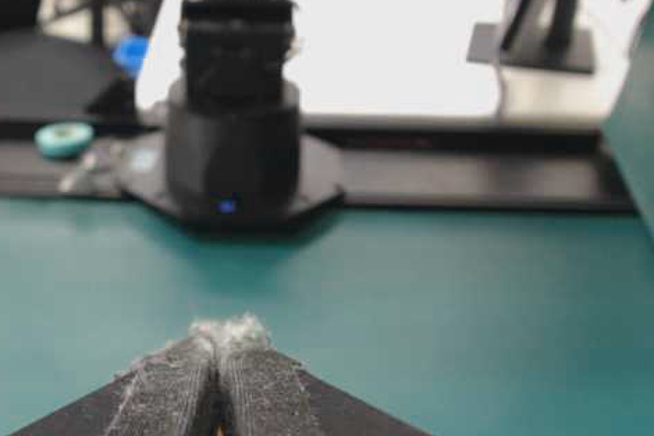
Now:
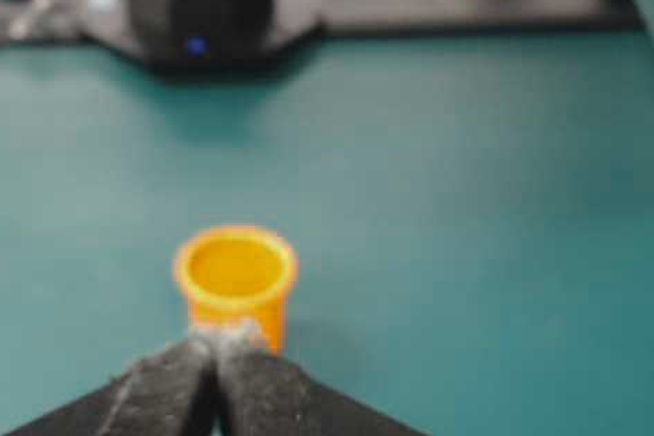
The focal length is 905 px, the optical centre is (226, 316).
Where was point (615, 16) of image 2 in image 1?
[612, 203]
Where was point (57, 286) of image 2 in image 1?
hidden
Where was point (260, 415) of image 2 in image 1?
on the gripper
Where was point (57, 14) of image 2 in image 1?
[101, 174]
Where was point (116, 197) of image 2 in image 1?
[145, 337]
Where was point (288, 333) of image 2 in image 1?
out of view
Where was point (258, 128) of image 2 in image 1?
[279, 284]
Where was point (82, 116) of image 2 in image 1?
[118, 264]
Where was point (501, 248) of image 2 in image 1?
[506, 404]
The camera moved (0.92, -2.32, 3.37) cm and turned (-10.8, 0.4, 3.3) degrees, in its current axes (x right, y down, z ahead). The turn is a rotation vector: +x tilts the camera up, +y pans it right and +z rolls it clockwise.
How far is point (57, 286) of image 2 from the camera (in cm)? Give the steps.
Match in image 1: hidden, so can't triangulate
Depth ≈ 54.7 cm
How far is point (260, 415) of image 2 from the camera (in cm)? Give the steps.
Match in image 1: it moves with the camera, so can't triangulate
Depth ≈ 10.7 cm
